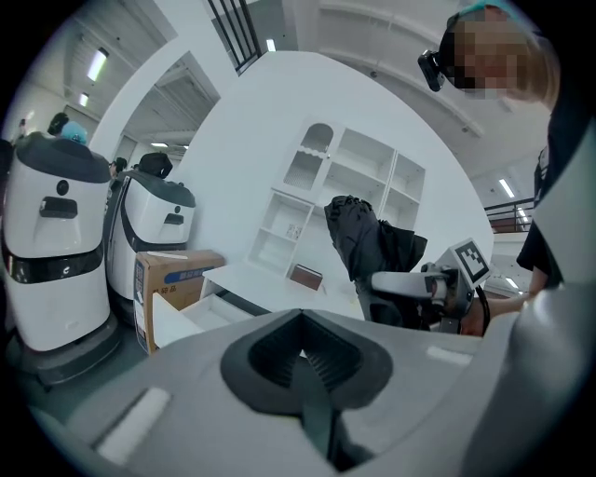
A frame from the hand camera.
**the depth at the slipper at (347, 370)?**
no slipper in this image

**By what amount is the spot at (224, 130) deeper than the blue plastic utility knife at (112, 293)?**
can't see any blue plastic utility knife

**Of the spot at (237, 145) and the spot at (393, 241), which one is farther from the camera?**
the spot at (237, 145)

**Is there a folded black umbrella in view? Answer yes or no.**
yes

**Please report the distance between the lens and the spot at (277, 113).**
43.9 inches

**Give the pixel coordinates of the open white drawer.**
(191, 313)

